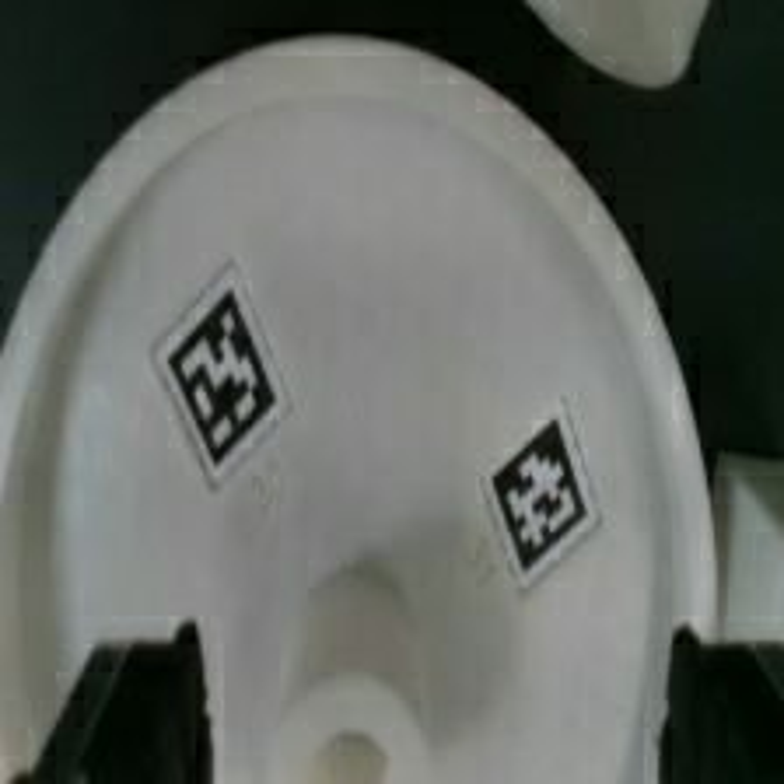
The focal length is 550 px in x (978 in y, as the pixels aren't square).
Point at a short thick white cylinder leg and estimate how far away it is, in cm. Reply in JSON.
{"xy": [355, 701], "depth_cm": 12.8}
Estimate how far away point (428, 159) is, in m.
0.128
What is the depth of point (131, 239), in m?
0.128
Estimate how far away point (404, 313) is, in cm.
13.6
